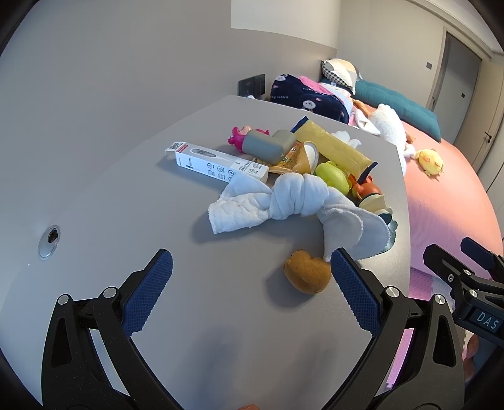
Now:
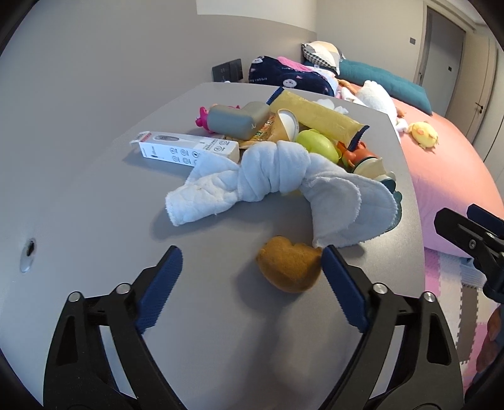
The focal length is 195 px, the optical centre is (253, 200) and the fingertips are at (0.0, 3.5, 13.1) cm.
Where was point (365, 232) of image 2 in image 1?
[364, 252]
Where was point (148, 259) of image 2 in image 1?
[188, 259]
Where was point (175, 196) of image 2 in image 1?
[217, 209]
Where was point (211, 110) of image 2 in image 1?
[247, 135]
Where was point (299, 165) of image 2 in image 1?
[320, 196]
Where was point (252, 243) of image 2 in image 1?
[278, 253]
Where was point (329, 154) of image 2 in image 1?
[342, 186]
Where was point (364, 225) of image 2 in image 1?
[364, 247]
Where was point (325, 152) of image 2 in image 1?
[339, 184]
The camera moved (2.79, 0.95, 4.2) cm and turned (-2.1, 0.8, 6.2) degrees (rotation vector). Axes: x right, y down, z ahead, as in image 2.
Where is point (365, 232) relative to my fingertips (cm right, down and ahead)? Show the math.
Same point in image 1: (364, 252)
Lens distortion: too large to triangulate
Estimated depth ≈ 14.2 cm
Right of the camera ≈ 9.4 cm
Down from the camera ≈ 2.7 cm
From the fingertips = (right, down, depth) - fingertips = (9.4, 2.7, 14.2) - (0.0, 3.5, 13.1) = (9.4, -0.8, 1.1) cm
Between the fingers? no
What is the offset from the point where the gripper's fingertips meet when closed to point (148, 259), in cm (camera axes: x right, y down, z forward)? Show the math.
Same point in image 1: (188, 259)
Lens distortion: too large to triangulate
Estimated depth ≈ 14.8 cm
Right of the camera ≈ -9.2 cm
Down from the camera ≈ 5.1 cm
From the fingertips = (right, down, depth) - fingertips = (-9.2, 5.1, 14.8) - (0.0, 3.5, 13.1) = (-9.2, 1.6, 1.7) cm
Between the fingers? no
